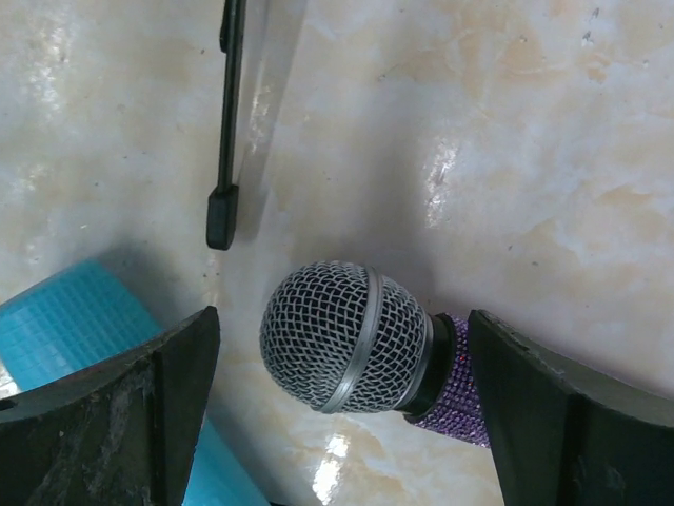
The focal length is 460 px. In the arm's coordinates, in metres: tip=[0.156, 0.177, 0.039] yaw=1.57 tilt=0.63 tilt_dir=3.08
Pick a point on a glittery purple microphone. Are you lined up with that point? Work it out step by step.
Glittery purple microphone: at (362, 355)
Spot straight below the gripper: (343, 319)
Error right in the picture ≈ 0.004 m
Error up in the picture ≈ -0.002 m
Picture right, in the arm's axes = (cos(yaw), sin(yaw)) = (cos(1.57), sin(1.57)) = (0.001, 1.000)
Picture up, in the arm's axes = (-sin(yaw), cos(yaw)) = (-1.000, 0.001)
Move = error right × picture right + error up × picture up = 0.004 × (0.001, 1.000) + (-0.002) × (-1.000, 0.001) = (0.002, 0.004) m
Goal = tip + move = (0.156, 0.177) + (0.002, 0.004) = (0.158, 0.181) m
Length of the move = √(0.002² + 0.004²) = 0.004 m
Lined up (within 0.02 m)? 0.004 < 0.02, so yes
